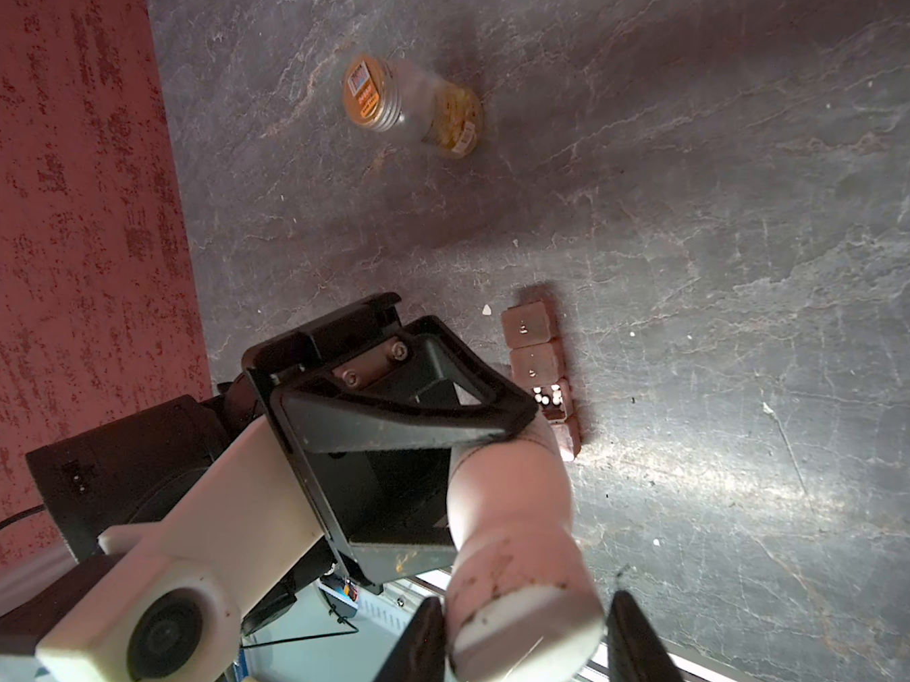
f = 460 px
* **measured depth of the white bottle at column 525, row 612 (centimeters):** 8.5
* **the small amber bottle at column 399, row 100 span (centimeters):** 9.9
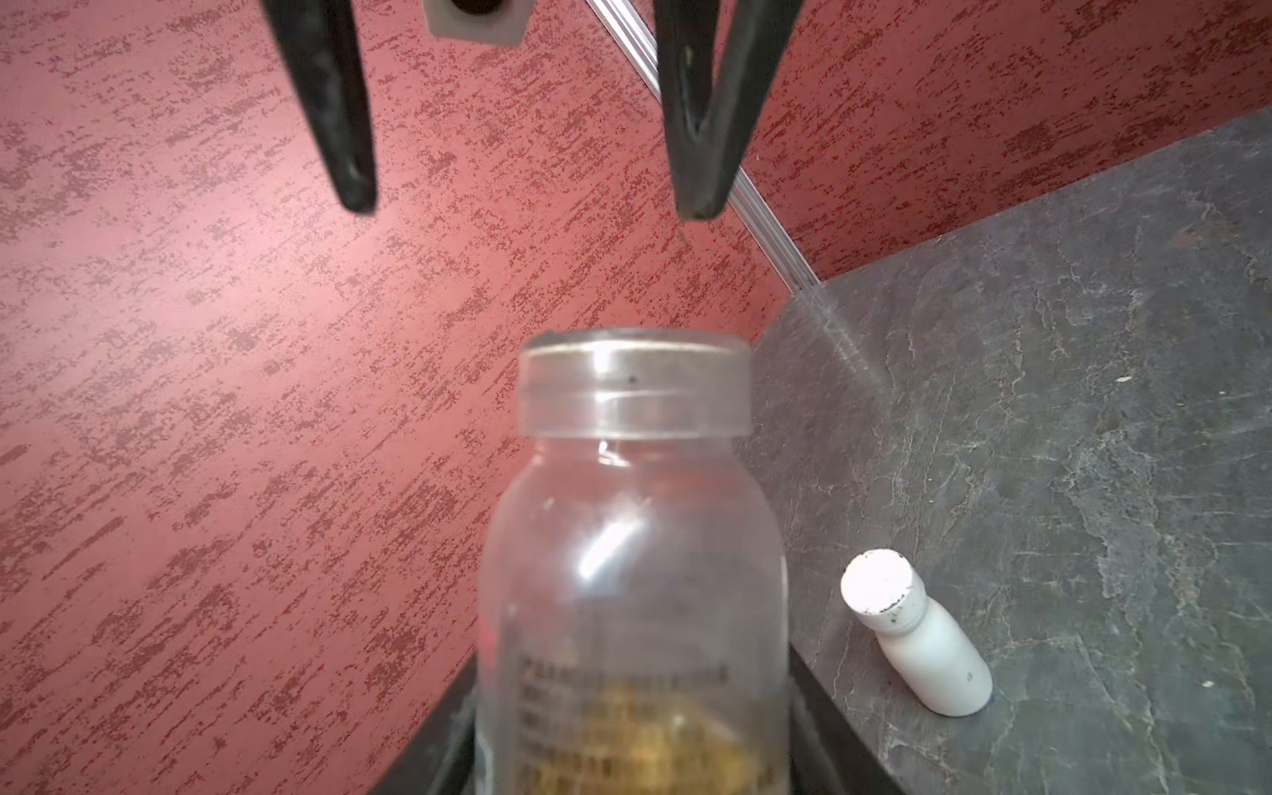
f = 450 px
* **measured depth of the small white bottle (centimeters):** 19.1
